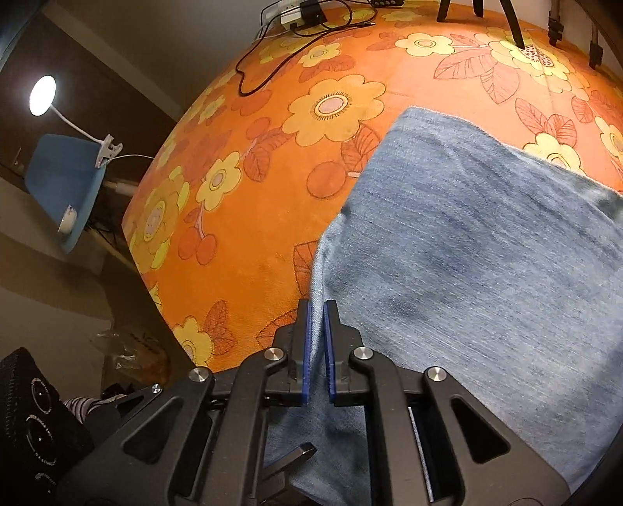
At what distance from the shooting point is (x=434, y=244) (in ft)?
0.370

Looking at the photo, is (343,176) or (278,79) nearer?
(343,176)

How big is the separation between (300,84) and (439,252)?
244 millimetres

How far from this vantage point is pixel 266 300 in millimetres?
159

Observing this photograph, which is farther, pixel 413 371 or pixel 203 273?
pixel 203 273

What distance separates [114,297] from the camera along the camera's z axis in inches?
29.46

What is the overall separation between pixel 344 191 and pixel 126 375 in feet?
2.851

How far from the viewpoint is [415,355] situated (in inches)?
3.92

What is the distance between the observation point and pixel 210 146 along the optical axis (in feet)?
0.906

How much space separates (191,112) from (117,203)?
2.847ft

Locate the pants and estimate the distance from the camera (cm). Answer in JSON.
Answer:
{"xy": [479, 249], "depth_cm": 10.1}

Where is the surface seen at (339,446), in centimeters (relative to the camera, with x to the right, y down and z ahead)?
(1.4, 10.5, 9.4)

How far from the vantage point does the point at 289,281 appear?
0.513ft

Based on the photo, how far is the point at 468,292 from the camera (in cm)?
9.8

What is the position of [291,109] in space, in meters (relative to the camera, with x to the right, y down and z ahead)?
(-0.023, -0.147, 0.222)

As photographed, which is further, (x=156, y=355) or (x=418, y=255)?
(x=156, y=355)

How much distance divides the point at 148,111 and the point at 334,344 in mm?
1906

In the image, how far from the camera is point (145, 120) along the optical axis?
1.209m
